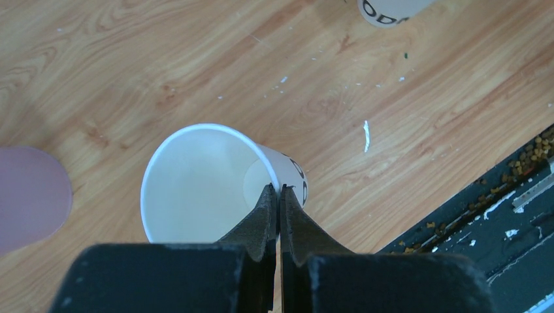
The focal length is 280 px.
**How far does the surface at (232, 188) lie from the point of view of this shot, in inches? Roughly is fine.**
8 inches

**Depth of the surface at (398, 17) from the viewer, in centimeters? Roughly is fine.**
27 centimeters

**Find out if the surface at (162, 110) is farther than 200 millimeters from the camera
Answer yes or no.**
Yes

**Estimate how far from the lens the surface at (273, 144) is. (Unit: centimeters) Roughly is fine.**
30 centimeters

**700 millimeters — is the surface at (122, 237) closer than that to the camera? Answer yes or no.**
Yes

